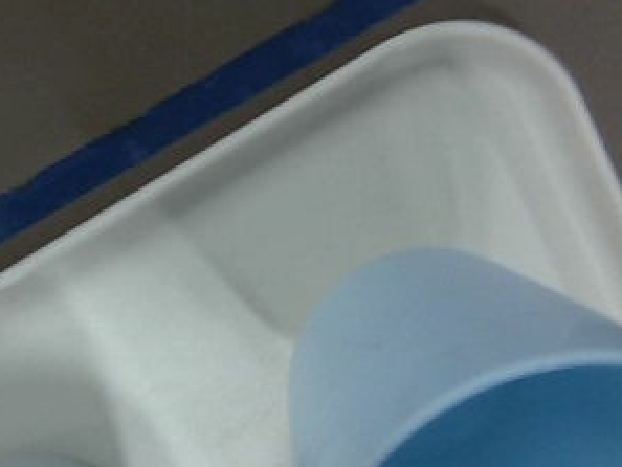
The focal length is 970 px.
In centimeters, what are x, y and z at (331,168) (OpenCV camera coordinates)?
(0.5, -1.6, 23.3)

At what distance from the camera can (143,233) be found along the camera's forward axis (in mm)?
227

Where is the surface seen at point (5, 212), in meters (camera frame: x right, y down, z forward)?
(-0.071, -0.005, 0.222)

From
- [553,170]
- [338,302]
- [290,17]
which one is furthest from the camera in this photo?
[553,170]

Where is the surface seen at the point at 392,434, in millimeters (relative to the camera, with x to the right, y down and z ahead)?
(10, 26, 129)

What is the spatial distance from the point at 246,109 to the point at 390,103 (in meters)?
0.03

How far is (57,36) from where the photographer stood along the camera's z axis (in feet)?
0.70

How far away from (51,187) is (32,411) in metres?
0.06

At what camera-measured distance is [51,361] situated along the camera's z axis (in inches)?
9.14

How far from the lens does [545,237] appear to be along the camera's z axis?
0.821ft

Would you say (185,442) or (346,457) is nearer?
(346,457)

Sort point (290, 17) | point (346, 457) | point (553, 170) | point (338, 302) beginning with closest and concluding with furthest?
point (346, 457) → point (338, 302) → point (290, 17) → point (553, 170)

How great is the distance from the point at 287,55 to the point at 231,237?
0.04 meters

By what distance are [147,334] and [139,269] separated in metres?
0.02

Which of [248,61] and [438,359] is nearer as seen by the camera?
[438,359]

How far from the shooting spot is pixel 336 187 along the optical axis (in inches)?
9.24

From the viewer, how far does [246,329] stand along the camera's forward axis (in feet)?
0.79

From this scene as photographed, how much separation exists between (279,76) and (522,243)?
0.08m

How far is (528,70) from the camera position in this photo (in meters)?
0.23

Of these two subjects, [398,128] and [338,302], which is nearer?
[338,302]

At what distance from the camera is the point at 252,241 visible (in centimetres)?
23.4

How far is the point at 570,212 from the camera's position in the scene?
0.817ft

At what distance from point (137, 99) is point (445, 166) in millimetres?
76
